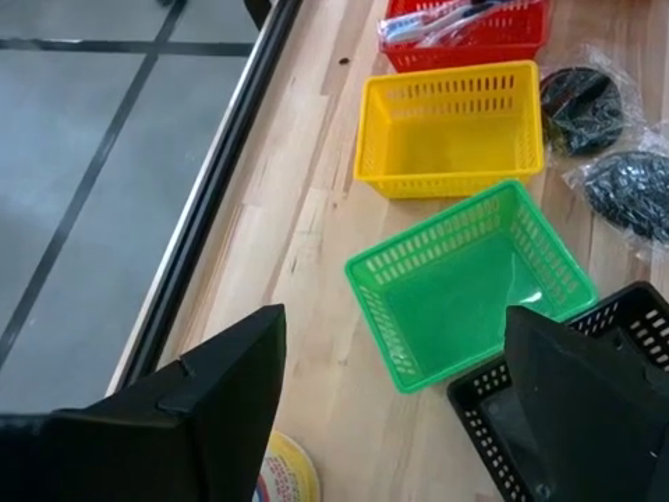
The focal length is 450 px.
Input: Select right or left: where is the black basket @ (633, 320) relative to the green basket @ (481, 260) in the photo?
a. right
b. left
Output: a
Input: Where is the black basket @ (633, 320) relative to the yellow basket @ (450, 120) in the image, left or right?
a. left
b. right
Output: b
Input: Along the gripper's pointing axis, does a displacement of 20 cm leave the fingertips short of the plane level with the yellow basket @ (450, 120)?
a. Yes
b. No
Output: a
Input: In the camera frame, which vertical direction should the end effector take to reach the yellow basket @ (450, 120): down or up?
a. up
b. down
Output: a
